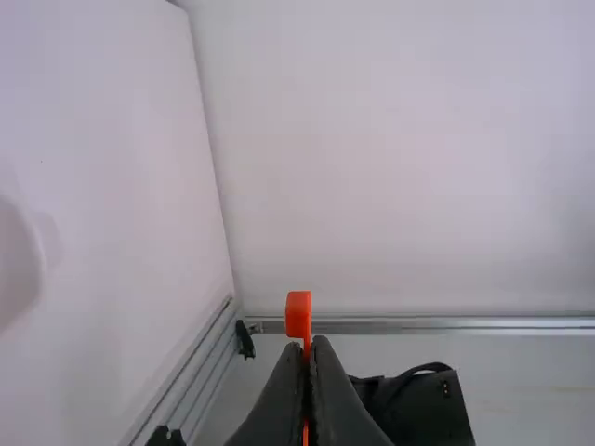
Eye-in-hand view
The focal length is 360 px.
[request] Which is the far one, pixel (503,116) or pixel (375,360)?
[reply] Pixel (375,360), I'd say.
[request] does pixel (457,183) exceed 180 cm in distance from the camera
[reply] No
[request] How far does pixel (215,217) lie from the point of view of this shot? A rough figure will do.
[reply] 91 cm or so.
